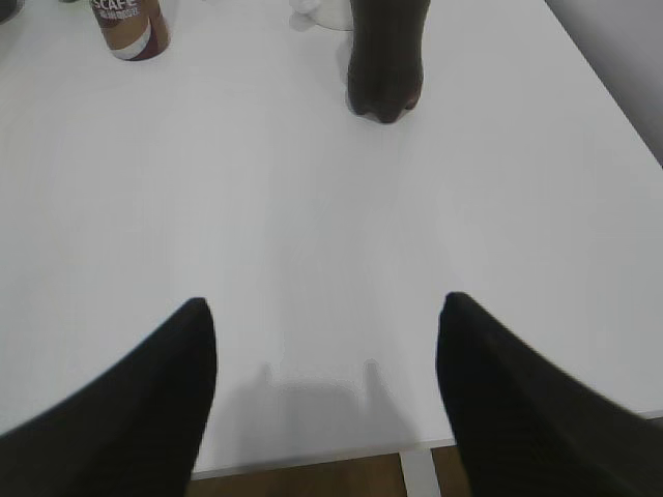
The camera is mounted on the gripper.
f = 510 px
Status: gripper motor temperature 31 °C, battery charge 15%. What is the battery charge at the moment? The battery charge is 15%.
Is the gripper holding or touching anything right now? No, nothing
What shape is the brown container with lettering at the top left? Cylindrical
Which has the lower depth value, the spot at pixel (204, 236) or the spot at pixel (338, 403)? The spot at pixel (338, 403).
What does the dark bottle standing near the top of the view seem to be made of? Plastic
